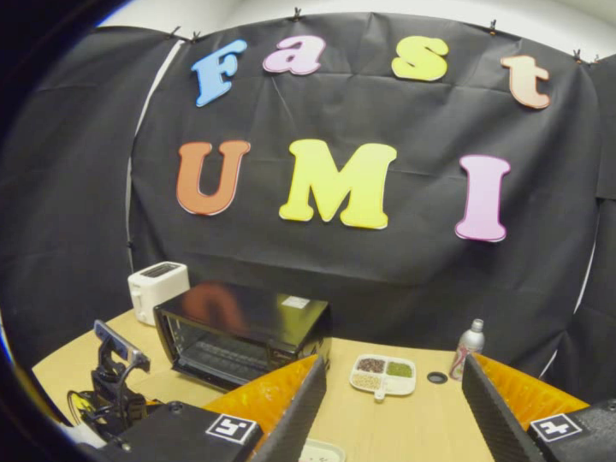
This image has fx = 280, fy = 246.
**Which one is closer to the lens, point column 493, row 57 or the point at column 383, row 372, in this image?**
the point at column 383, row 372

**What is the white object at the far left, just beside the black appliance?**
It is a white toaster.

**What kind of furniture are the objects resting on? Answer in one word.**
Table

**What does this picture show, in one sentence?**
A gripper's fingers reach toward a wooden table holding a toaster oven, a white appliance, a bottle and a divided dish, with colorful letters reading "Fast UMI" on a black cloth behind.

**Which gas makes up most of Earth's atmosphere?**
Nitrogen makes up most of Earth's atmosphere.

